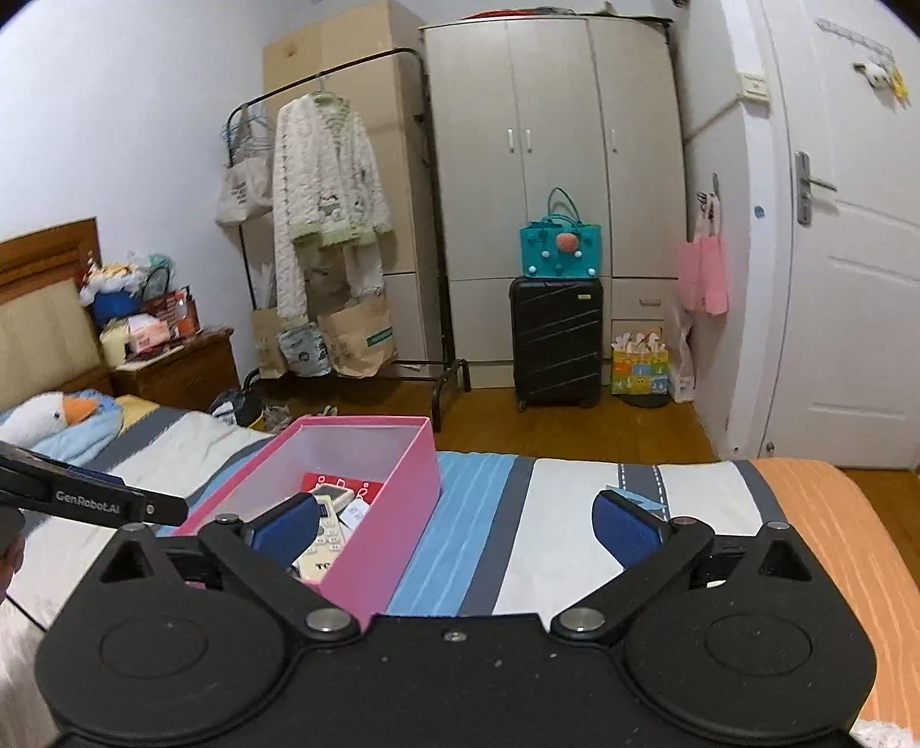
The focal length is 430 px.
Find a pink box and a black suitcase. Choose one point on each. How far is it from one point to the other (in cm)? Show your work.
Pink box: pixel (324, 440), depth ≈ 58.8 cm
Black suitcase: pixel (557, 317), depth ≈ 157.8 cm
Gap across the image ≈ 67.7 cm
Depth gap = 157.8 − 58.8 = 99.0 cm
Total distance = √(gap across the image² + depth gap²) = √(67.7² + 99.0²) = 119.9 cm
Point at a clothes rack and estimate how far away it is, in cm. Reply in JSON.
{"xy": [455, 367], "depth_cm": 175.7}
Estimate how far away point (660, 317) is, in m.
1.68
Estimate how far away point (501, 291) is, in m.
1.76
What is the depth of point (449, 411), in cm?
180.4
